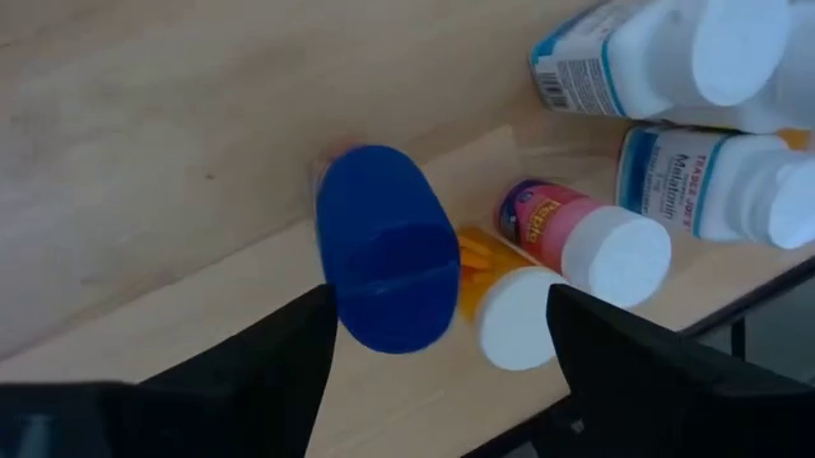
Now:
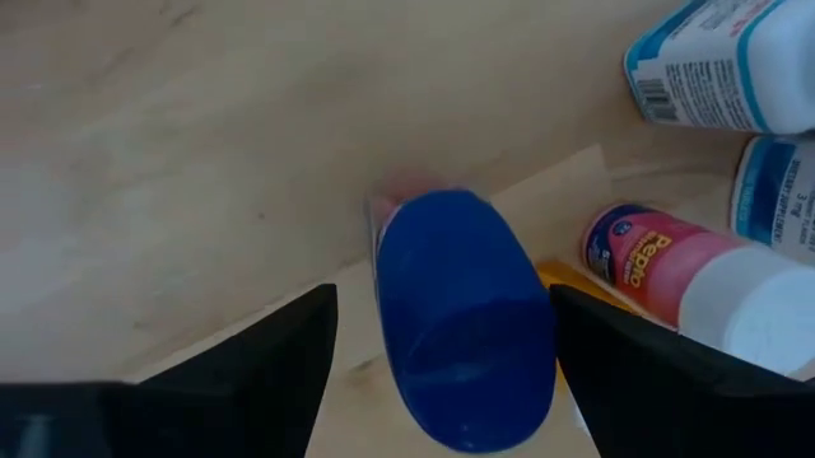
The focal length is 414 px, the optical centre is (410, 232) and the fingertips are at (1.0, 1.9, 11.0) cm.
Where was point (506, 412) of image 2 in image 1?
[416, 318]
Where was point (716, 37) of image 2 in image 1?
[589, 41]
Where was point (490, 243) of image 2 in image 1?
[408, 187]
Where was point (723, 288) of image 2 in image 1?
[590, 236]
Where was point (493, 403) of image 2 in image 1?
[406, 310]
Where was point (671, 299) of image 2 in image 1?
[556, 249]
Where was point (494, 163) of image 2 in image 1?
[421, 138]
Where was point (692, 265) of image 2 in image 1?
[571, 222]
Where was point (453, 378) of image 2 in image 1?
[375, 292]
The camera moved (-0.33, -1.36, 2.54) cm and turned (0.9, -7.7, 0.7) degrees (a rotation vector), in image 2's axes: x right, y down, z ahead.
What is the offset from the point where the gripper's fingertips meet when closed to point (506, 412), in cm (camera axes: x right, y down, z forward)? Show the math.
Match in image 1: (416, 318)
Lens distortion: small
With the camera's turn undone = (416, 318) rotated by (-0.9, 7.7, -0.7) degrees = (473, 325)
Shift in y = 325 - 412 = -87 px
Pixels from centre = 325 - 232 = 93 px
Depth = (focal length · move down - pixels from centre · move ahead) / shift = (414 · (-1.36) - 93 · 2.54) / (-87) = (-563.04 - 236.22) / (-87) = -799.26 / (-87) = 9.2 cm
Right of the camera = (x - centre x) · depth / focal length = (506 - 410) · 9.2 / 414 = 2.1 cm
Down from the camera = (y - centre y) · depth / focal length = (412 - 232) · 9.2 / 414 = 4.0 cm
Offset = (right, down, depth) - fingertips = (2.1, 4.0, 9.2) - (1.0, 1.9, 11.0) = (1.1, 2.1, -1.8) cm
Would the fingertips close on that exact spot? maybe
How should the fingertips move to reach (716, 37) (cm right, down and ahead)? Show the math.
Match in image 1: (589, 41)
Lens distortion: small
With the camera's turn undone = (589, 41) rotated by (-0.9, 7.7, -0.7) degrees = (655, 33)
Shift in x = 655 - 716 = -61 px
Pixels from centre = 655 - 410 = 245 px
Depth = (focal length · move right - pixels from centre · move ahead) / shift = (414 · (-0.33) - 245 · 2.54) / (-61) = (-136.62 - 622.3) / (-61) = -758.92 / (-61) = 12.4 cm
Right of the camera = (x - centre x) · depth / focal length = (716 - 410) · 12.4 / 414 = 9.2 cm
Down from the camera = (y - centre y) · depth / focal length = (37 - 232) · 12.4 / 414 = -5.8 cm
Offset = (right, down, depth) - fingertips = (9.2, -5.8, 12.4) - (1.0, 1.9, 11.0) = (8.2, -7.7, 1.4) cm
Would the fingertips close on that exact spot? no
